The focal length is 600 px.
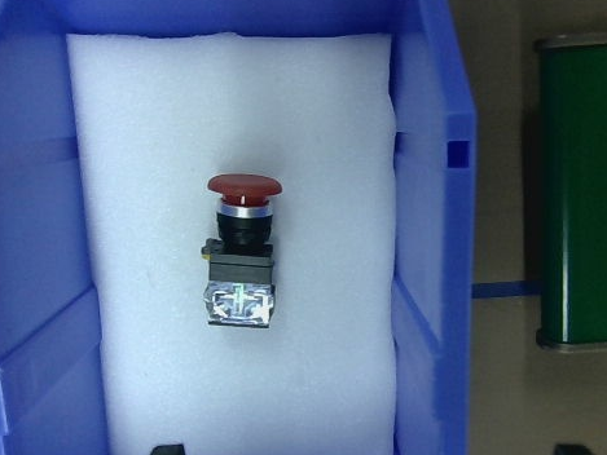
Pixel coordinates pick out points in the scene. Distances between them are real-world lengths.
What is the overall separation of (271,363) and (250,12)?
19.3cm

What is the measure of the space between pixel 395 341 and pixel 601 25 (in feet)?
0.726

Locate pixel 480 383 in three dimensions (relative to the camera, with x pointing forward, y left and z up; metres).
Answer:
(0.389, -0.117, -0.103)

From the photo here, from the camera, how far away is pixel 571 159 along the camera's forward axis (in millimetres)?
293

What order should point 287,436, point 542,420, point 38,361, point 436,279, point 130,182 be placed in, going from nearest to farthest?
point 436,279
point 38,361
point 130,182
point 287,436
point 542,420

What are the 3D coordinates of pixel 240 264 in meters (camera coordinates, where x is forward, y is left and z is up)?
(0.310, 0.033, -0.019)

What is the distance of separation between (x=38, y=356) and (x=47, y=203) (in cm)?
7.2

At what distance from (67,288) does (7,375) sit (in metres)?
0.068

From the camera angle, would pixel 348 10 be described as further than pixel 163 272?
No

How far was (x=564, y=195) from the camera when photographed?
0.296m

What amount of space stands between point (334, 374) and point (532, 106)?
198mm

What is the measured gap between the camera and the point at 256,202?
0.309m

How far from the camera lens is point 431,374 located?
0.245 metres

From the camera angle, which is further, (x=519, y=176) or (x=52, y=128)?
(x=519, y=176)

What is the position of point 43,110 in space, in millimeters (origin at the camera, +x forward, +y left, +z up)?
(290, 123, 55)

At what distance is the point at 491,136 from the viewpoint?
0.356 m

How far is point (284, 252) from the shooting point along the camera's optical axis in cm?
33.8

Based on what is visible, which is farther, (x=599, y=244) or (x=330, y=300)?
(x=330, y=300)

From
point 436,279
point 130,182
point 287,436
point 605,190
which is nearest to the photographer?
point 436,279

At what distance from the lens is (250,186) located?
30.2 centimetres

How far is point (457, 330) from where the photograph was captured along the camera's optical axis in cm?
23.9

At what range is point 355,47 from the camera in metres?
0.317

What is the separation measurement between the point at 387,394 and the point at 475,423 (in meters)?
0.081
